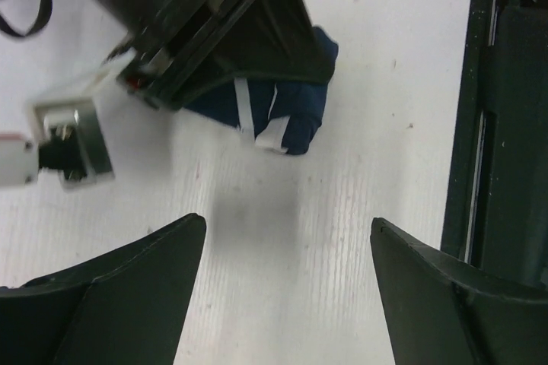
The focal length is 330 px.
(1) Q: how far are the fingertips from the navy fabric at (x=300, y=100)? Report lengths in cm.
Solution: It's 9.7 cm.
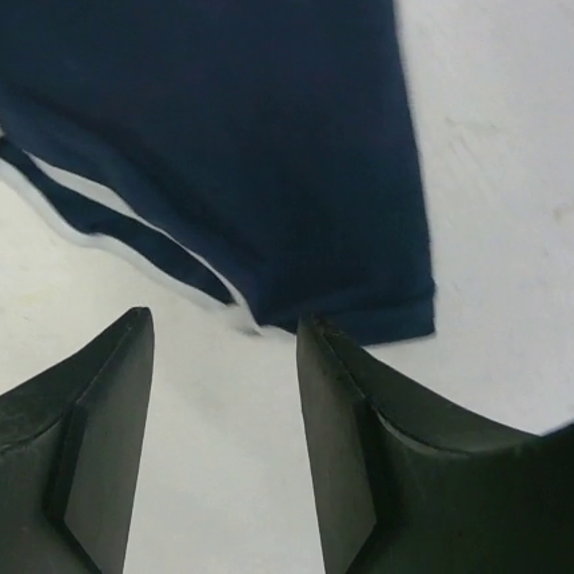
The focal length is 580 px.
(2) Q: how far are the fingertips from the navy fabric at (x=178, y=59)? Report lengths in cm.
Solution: It's 10.2 cm.
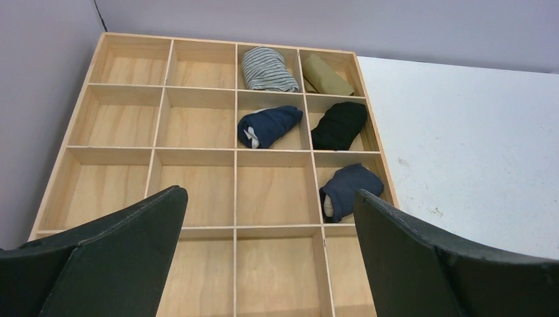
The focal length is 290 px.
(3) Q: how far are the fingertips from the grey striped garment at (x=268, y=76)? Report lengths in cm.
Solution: It's 36.4 cm.
